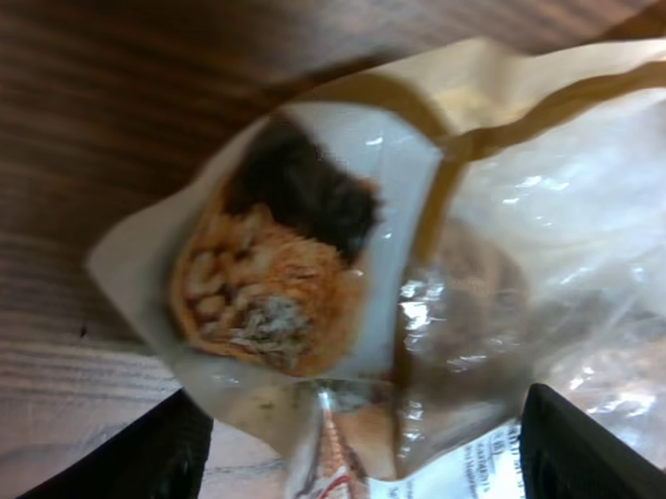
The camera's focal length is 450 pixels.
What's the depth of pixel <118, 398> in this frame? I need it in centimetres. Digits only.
10
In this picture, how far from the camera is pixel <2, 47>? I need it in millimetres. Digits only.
74
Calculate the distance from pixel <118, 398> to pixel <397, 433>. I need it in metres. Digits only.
0.06
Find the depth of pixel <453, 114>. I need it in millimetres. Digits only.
79
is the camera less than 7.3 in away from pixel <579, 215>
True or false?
True
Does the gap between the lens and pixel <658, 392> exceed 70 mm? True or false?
True
